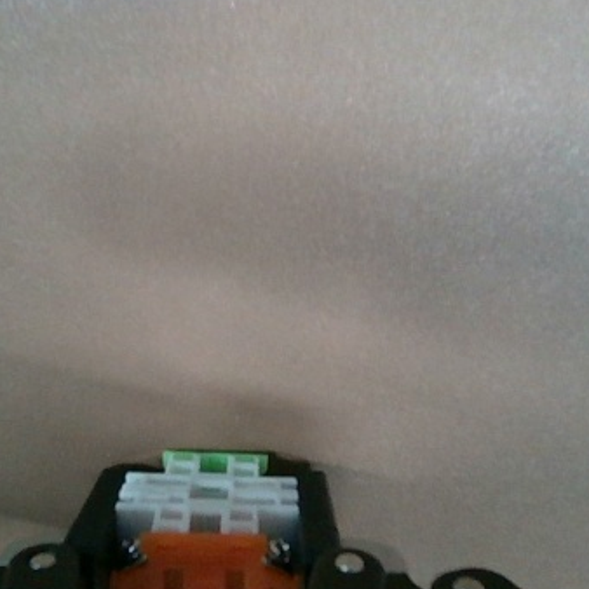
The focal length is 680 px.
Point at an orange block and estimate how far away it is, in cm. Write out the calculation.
Position in the image: (197, 574)
Endpoints: (112, 576), (298, 576)
Size in the image = 298 - 112 = 186 px
True size: about 3.5 cm
Depth = focal length * true size / size in the image = 680 * 3.5 / 186 = 12.8 cm
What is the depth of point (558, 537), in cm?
16.1
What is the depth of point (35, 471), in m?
0.152
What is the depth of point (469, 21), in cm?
12.6
